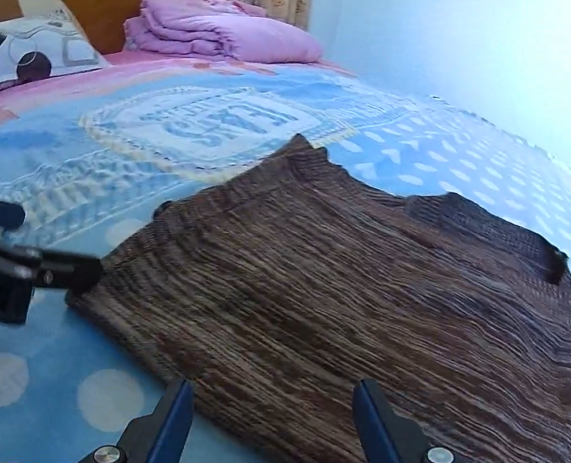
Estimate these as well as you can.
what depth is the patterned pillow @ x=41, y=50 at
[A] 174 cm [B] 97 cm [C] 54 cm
C

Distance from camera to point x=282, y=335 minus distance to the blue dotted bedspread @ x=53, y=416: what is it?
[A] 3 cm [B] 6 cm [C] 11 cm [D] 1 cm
B

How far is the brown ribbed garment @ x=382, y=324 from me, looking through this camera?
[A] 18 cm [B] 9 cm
A

